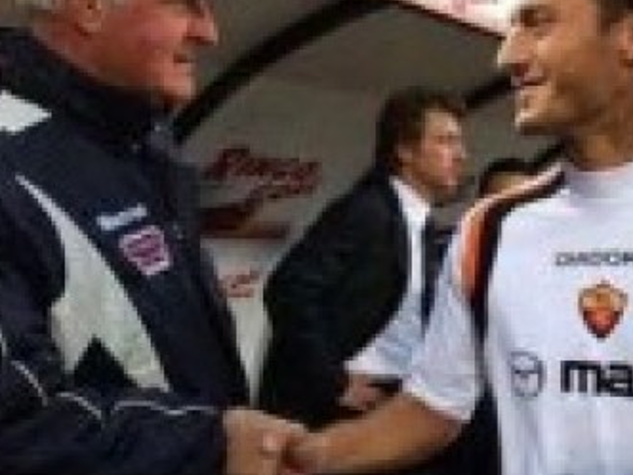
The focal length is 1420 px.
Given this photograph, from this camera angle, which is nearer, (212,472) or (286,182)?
(212,472)

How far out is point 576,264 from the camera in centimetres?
217

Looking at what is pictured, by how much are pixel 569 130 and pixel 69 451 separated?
0.92 m

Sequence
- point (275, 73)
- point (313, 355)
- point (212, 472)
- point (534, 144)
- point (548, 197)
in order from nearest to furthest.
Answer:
point (212, 472)
point (548, 197)
point (313, 355)
point (275, 73)
point (534, 144)

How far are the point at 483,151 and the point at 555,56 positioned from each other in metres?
6.61

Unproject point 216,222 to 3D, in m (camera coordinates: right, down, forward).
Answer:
(-0.44, -0.07, 6.36)

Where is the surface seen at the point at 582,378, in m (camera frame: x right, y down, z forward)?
(0.41, 0.22, 2.15)

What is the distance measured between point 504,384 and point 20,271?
83cm

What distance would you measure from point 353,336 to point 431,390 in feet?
5.92

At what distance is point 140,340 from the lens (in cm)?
198

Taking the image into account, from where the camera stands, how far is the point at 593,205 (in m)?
2.20

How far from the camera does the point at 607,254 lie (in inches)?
84.5

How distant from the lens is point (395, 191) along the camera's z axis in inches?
170

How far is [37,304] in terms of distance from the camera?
1904 mm

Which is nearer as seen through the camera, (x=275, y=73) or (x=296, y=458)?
(x=296, y=458)

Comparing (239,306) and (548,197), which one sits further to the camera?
(239,306)

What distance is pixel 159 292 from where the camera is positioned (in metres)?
2.02

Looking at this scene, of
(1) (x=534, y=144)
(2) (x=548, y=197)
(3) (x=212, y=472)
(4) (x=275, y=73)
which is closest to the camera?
(3) (x=212, y=472)

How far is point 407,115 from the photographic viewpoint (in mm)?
4402

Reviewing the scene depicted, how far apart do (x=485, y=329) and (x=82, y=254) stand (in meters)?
0.73

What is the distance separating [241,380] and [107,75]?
0.51m

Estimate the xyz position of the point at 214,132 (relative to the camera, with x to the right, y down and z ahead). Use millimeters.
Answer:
(-422, -435, 5959)

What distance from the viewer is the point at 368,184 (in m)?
4.32
